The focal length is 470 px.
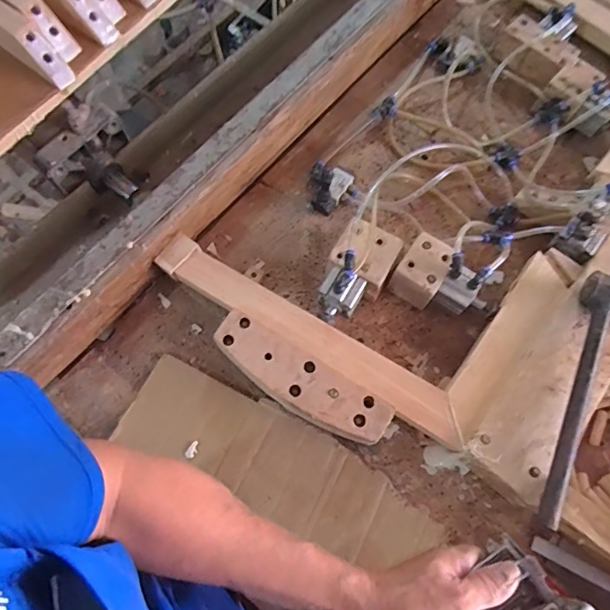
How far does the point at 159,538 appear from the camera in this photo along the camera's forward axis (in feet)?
1.15

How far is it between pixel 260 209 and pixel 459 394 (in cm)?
40.5

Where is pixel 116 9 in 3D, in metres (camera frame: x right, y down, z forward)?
(-0.247, -0.386, 0.600)

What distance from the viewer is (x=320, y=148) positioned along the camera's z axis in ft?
2.60

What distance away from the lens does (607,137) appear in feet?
2.63

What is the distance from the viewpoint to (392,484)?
0.61 m

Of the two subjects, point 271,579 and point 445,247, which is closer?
point 271,579

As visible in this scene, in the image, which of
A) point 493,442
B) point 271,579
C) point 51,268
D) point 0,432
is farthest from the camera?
point 51,268

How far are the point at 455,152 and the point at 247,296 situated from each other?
426 millimetres

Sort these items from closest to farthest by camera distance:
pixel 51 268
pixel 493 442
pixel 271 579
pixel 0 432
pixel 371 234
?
1. pixel 0 432
2. pixel 271 579
3. pixel 493 442
4. pixel 371 234
5. pixel 51 268

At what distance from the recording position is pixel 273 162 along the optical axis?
766mm

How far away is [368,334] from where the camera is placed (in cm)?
68.1

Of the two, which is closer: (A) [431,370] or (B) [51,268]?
(A) [431,370]

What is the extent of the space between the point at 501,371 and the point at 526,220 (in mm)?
255

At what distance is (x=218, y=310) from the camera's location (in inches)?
26.87

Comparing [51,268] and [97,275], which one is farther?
[51,268]

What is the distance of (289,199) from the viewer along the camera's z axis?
74.5cm

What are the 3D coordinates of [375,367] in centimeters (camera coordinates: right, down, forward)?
(9.1, 8.1, 61.0)

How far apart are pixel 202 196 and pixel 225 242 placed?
88 mm

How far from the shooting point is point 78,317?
0.61 m

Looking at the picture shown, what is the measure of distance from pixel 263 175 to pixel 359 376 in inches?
14.57

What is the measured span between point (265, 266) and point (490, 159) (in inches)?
16.24

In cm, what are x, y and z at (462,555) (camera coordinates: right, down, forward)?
(13.9, 22.2, 42.2)
